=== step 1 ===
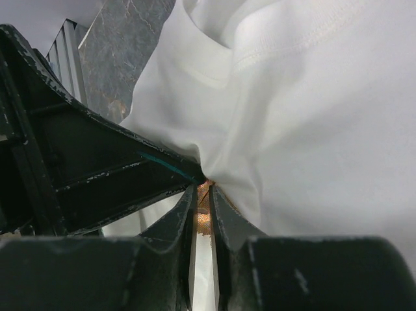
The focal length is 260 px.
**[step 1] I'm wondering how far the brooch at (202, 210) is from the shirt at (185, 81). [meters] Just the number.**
0.087

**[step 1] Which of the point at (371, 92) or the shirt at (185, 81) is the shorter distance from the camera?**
point at (371, 92)

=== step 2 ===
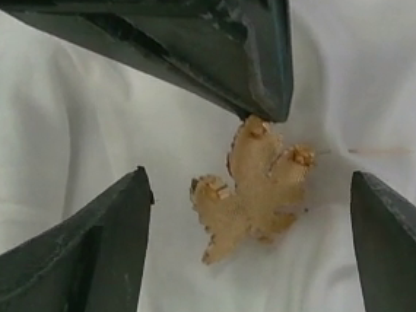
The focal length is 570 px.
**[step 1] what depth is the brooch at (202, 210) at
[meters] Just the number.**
0.161

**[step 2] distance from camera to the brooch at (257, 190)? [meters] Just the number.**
0.170

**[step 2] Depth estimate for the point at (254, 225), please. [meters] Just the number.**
0.174

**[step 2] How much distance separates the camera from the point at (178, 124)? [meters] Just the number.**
0.199

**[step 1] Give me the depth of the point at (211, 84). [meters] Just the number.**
0.164

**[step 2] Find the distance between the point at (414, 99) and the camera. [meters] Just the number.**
0.192

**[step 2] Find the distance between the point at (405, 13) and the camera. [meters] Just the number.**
0.199

